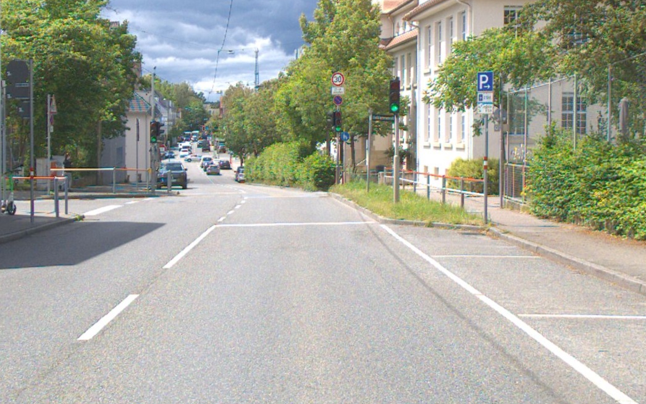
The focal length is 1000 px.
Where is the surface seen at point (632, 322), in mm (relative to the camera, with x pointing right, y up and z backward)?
(3017, -1121, -9956)

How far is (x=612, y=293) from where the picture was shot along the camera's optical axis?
40.2ft

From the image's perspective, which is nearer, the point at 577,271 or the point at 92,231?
the point at 577,271

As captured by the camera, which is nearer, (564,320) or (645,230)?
(564,320)

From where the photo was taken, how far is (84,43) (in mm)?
43266

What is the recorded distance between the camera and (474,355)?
8.14 m

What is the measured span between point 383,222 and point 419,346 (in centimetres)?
1543

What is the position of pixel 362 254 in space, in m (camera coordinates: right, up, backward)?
(0.66, -0.85, -17.21)

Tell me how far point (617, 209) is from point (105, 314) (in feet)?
39.0

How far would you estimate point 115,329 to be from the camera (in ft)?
30.3

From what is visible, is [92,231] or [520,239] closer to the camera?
[520,239]

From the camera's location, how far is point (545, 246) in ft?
56.8

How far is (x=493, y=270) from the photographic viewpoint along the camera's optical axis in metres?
14.7

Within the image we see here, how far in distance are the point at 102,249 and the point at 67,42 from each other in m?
29.8

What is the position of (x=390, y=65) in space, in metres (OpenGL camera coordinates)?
(5.15, 9.98, -76.45)

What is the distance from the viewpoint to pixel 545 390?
6.97m

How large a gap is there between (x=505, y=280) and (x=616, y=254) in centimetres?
296

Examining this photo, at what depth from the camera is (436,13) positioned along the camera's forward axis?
5433 centimetres

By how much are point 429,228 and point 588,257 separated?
24.5ft

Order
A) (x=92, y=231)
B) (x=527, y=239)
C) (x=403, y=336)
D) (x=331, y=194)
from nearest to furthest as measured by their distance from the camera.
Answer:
1. (x=403, y=336)
2. (x=527, y=239)
3. (x=92, y=231)
4. (x=331, y=194)

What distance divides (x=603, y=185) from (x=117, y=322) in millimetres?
12937

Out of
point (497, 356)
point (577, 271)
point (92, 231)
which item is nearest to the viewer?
point (497, 356)

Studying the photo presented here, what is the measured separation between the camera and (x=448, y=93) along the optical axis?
36937 mm
